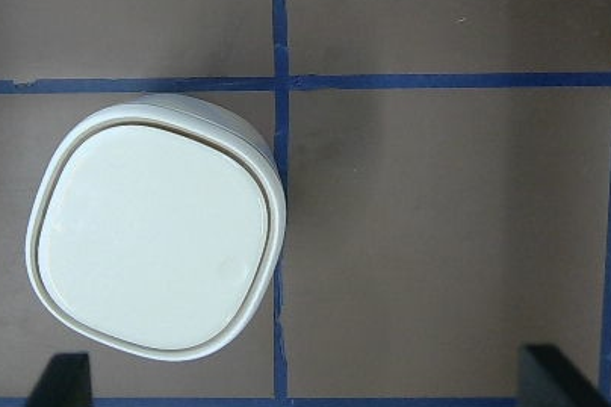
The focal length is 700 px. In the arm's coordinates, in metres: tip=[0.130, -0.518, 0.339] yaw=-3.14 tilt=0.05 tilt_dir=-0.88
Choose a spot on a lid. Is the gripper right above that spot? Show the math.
Lid: pixel (148, 245)
Spot straight below the gripper: (285, 199)
Offset right in the image ≈ -0.072 m
Offset up in the image ≈ -0.023 m
Image right, in the arm's axes = (cos(yaw), sin(yaw)) = (cos(-3.14), sin(-3.14)) = (-1.000, -0.002)
Image up, in the arm's axes = (-sin(yaw), cos(yaw)) = (0.002, -1.000)
Move = offset right * image right + offset up * image up = -0.072 * (-1.000, -0.002) + (-0.023) * (0.002, -1.000) = (0.072, 0.023) m
Target = tip + move = (0.130, -0.518) + (0.072, 0.023) = (0.202, -0.495) m
Length of the move = sqrt(0.072^2 + 0.023^2) = 0.076 m
Lined up (within 0.02 m)? 0.076 >= 0.02, so no
